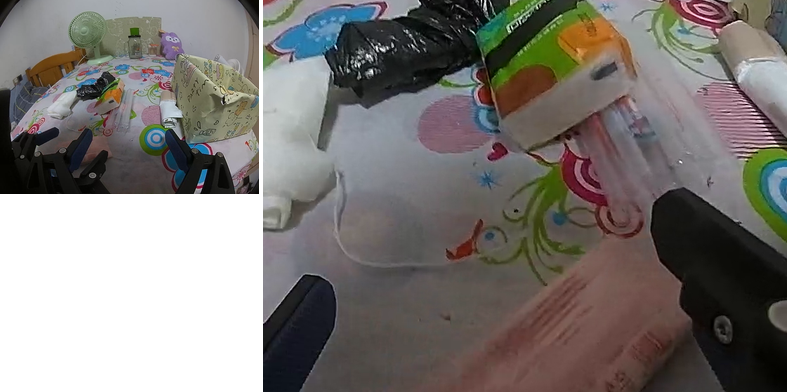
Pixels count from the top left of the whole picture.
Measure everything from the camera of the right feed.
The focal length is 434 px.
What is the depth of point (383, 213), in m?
0.149
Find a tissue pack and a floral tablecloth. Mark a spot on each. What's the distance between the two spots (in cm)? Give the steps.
Tissue pack: at (557, 66), depth ≈ 15.2 cm
Floral tablecloth: at (395, 200), depth ≈ 15.3 cm
Difference in the image plane ≈ 7.6 cm
Depth difference = 15.3 - 15.2 = 0.1 cm
Distance = sqrt(difference in the image plane^2 + depth difference^2) = sqrt(7.6^2 + 0.1^2) = 7.6 cm
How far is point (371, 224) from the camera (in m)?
0.145
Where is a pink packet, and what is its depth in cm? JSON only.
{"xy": [542, 389], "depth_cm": 9.6}
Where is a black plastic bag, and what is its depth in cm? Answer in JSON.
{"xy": [416, 38], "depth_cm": 19.3}
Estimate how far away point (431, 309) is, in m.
0.122
